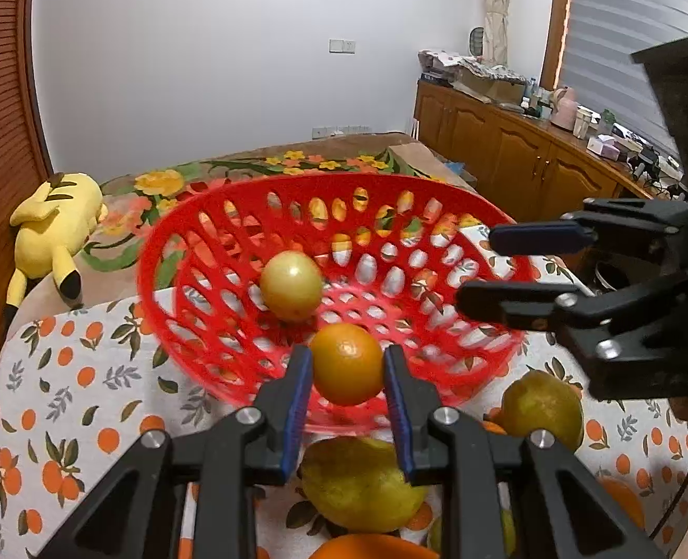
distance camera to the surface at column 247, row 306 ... 251 mm
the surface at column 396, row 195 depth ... 285 mm
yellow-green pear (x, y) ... column 361, row 484
